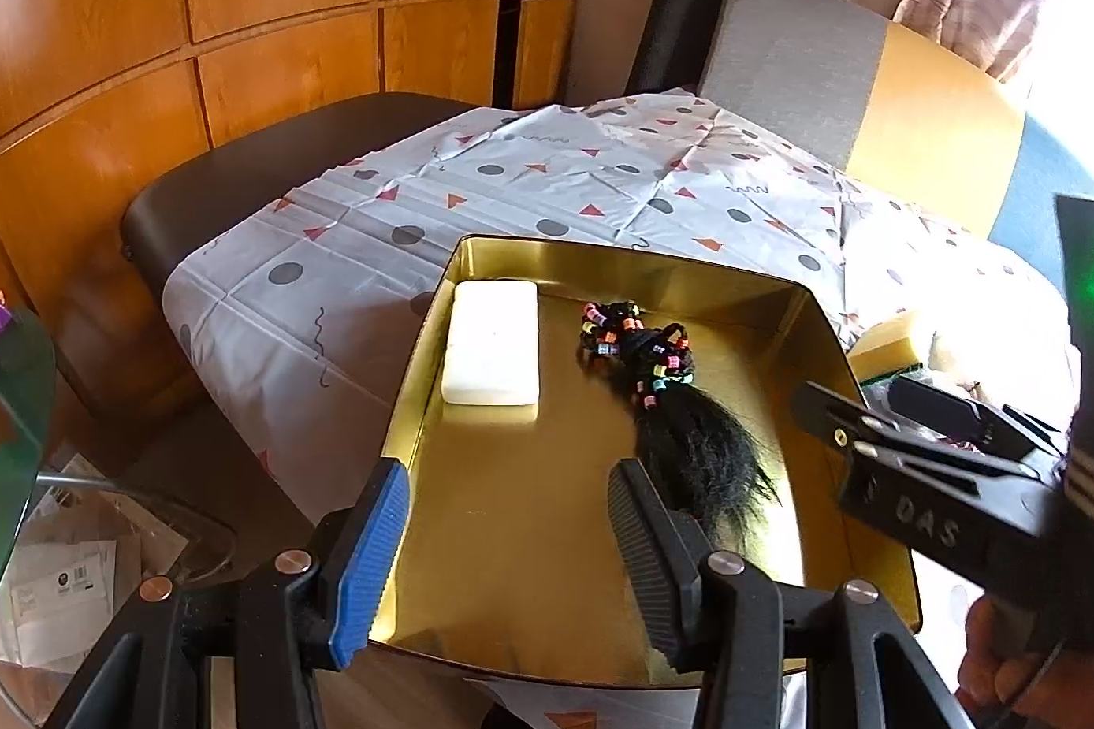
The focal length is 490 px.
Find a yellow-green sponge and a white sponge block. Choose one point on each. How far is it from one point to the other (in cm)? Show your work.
Yellow-green sponge: pixel (890, 345), depth ≈ 28.1 cm
White sponge block: pixel (492, 353), depth ≈ 29.9 cm
Offset in the image plane ≈ 29.6 cm
Depth offset = 29.9 - 28.1 = 1.8 cm
Total distance = √(offset in the image plane² + depth offset²) = √(29.6² + 1.8²) = 29.7 cm
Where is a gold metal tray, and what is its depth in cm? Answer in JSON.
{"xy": [827, 333], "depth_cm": 29.5}
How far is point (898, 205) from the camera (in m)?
0.708
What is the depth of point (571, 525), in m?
0.241
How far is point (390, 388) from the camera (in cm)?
30.0
